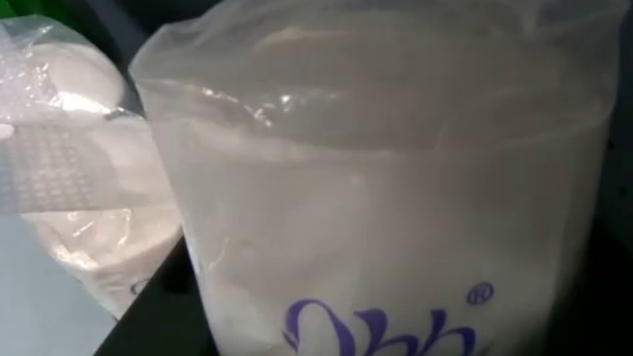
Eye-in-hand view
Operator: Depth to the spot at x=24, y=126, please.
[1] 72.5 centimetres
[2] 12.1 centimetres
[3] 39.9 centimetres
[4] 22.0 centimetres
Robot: 4
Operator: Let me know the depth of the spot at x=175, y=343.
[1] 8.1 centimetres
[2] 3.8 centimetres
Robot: 1
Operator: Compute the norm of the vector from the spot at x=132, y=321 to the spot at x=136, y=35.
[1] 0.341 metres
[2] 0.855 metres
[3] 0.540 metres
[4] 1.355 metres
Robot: 3
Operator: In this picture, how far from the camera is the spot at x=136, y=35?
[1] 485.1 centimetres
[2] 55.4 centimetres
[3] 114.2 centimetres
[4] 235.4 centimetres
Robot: 2
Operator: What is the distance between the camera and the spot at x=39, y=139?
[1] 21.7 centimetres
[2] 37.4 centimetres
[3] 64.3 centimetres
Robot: 1
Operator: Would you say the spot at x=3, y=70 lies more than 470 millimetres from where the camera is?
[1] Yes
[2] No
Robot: 2
